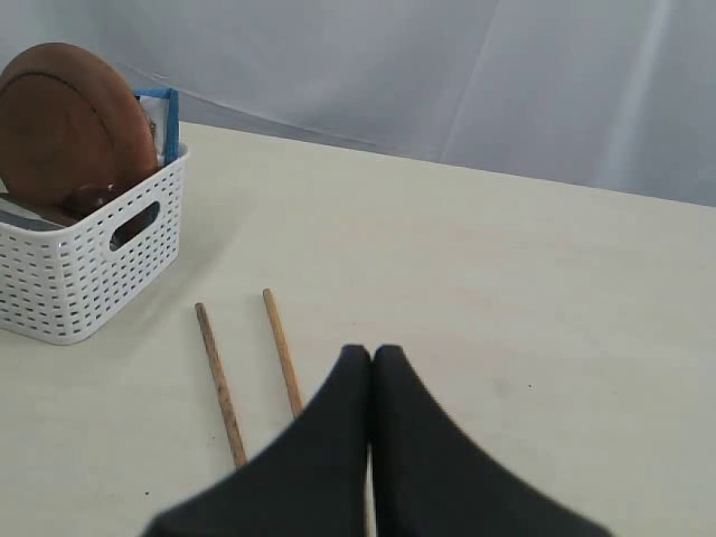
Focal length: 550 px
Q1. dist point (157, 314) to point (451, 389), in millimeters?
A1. 214 mm

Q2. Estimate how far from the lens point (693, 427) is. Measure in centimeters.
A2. 38.3 cm

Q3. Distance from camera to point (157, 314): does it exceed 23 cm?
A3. yes

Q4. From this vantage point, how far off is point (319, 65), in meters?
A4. 1.007 m

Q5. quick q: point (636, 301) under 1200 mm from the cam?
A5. yes

